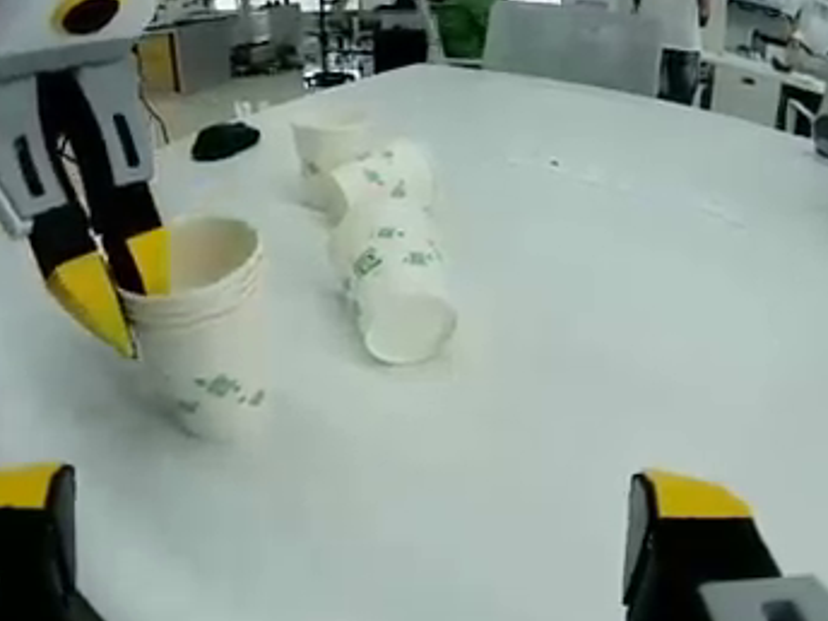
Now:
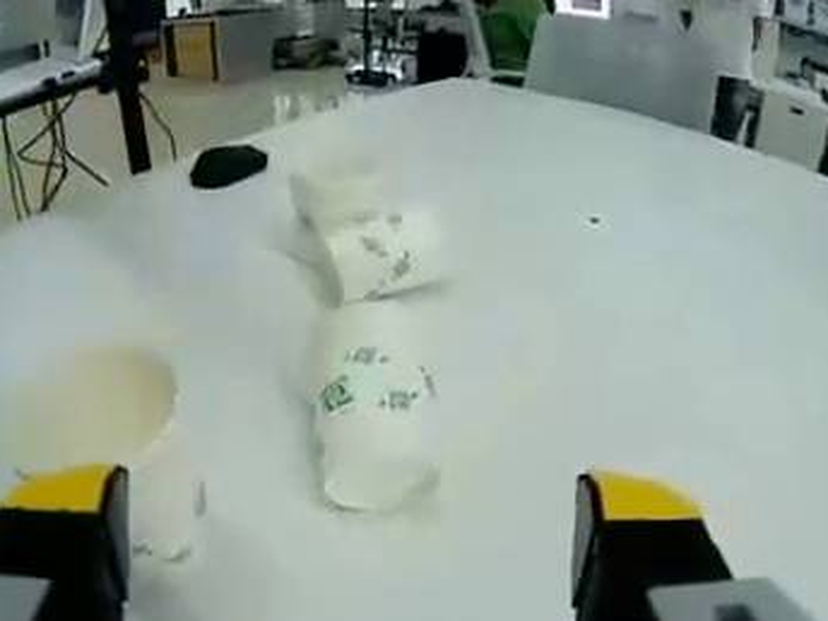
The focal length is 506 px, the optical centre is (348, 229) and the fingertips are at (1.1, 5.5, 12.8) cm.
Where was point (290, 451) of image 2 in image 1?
[327, 336]
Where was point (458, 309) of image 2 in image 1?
[453, 233]
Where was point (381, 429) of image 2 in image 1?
[407, 277]
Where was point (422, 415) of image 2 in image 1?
[437, 271]
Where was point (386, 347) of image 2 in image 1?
[402, 226]
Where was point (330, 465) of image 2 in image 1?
[368, 321]
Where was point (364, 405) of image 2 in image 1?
[391, 263]
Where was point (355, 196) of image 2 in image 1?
[352, 139]
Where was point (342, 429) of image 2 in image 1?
[375, 288]
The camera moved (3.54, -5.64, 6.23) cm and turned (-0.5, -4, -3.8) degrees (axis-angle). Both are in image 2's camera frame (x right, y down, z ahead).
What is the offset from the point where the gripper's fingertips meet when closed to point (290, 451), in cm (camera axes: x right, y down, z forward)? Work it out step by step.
In image 1: (327, 336)
Lens distortion: too large to triangulate
Depth by eye ≈ 25.1 cm
Right of the camera ≈ -3.1 cm
Down from the camera ≈ 11.9 cm
Offset = (right, down, depth) − fingertips = (-3.1, 11.9, 25.1) − (1.1, 5.5, 12.8) = (-4.2, 6.4, 12.3) cm
If I closed now, would that point be between the fingertips? no
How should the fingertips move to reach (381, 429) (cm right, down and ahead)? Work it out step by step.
In image 1: (407, 277)
Lens distortion: small
Corrected for the turn = (407, 277) rotated by (0.5, 4, 3.8) degrees = (440, 278)
Shift in y = 278 − 429 = -151 px
Pixels from centre = 278 − 229 = 49 px
Depth = (focal length × move down − pixels from centre × move ahead) / shift = (506 × (-5.64) − 49 × 6.23) / (-151) = (-2853.84 − 305.27) / (-151) = -3159.11 / (-151) = 20.9 cm
Right of the camera ≈ 1.5 cm
Down from the camera ≈ 8.8 cm
Offset = (right, down, depth) − fingertips = (1.5, 8.8, 20.9) − (1.1, 5.5, 12.8) = (0.4, 3.3, 8.1) cm
If I closed now, would that point be between the fingertips? no
